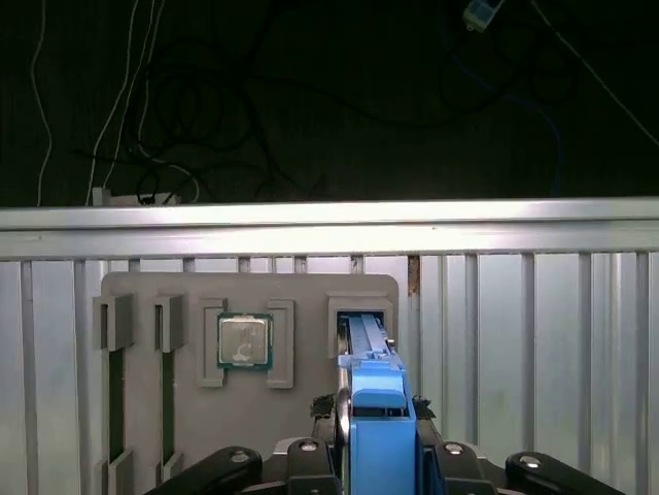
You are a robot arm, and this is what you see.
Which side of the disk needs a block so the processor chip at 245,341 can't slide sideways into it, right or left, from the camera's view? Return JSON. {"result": "left"}
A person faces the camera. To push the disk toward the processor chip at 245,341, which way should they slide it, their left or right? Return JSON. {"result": "right"}
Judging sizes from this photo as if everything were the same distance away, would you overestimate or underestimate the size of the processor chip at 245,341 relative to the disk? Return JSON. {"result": "underestimate"}
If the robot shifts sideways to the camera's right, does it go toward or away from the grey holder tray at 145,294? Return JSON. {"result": "away from"}
